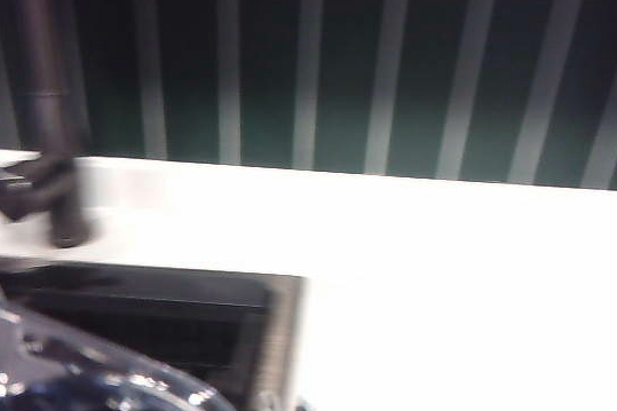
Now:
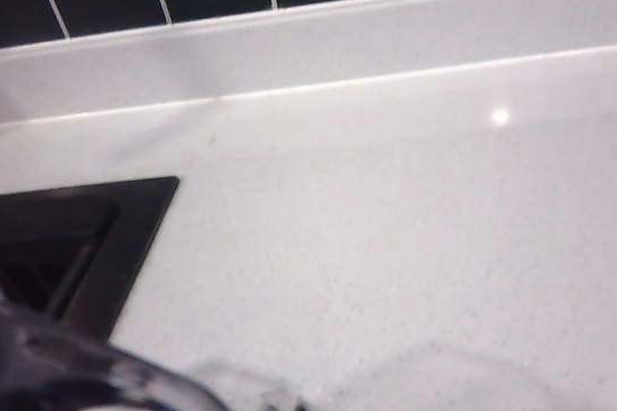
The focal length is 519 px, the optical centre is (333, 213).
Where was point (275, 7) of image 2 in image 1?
[383, 175]
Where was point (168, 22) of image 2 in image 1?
[304, 170]
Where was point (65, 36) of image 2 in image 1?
[231, 164]
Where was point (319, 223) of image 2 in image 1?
[415, 328]
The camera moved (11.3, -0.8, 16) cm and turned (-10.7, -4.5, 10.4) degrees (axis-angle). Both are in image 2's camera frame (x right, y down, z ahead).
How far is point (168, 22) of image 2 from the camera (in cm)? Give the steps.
Same point in image 1: (304, 170)
Lens distortion: small
Without the rotation = (304, 170) rotated by (10.7, 4.5, -10.4) degrees = (328, 73)
Shift in x = 328 - 168 = 160 px
Pixels from centre = 328 - 333 = -5 px
Depth = (focal length × move right - pixels from centre × move ahead) / shift = (519 × 11.3 - (-5) × 16) / 160 = (5864.7 - (-80)) / 160 = 5944.7 / 160 = 37.2 cm
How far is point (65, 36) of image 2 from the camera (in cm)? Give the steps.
Same point in image 1: (231, 164)
Lens distortion: small
Without the rotation = (231, 164) rotated by (10.7, 4.5, -10.4) degrees = (254, 81)
Shift in x = 254 - 65 = 189 px
Pixels from centre = 254 - 333 = -79 px
Depth = (focal length × move right - pixels from centre × move ahead) / shift = (519 × 11.3 - (-79) × 16) / 189 = (5864.7 - (-1264)) / 189 = 7128.7 / 189 = 37.7 cm
